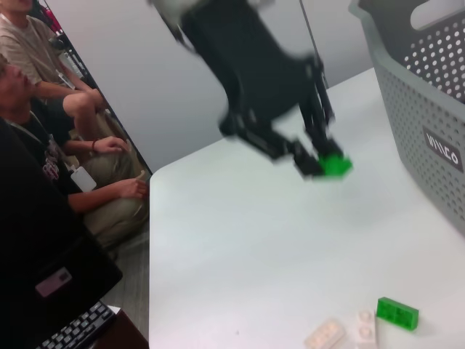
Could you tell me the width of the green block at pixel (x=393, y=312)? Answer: 1.7 centimetres.
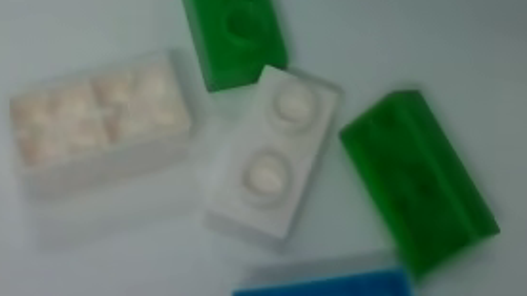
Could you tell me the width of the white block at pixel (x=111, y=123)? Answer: 2.1 centimetres.
